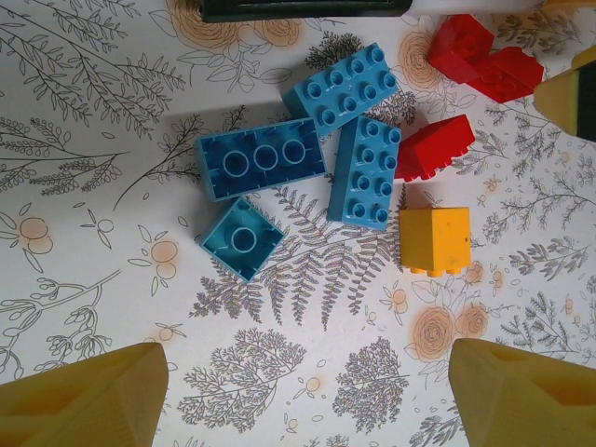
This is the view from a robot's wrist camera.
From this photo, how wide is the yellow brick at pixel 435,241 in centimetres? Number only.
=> 4.3
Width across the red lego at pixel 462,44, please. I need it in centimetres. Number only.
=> 3.7
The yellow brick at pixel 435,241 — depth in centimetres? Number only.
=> 22.0
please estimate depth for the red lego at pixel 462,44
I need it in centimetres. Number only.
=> 23.7
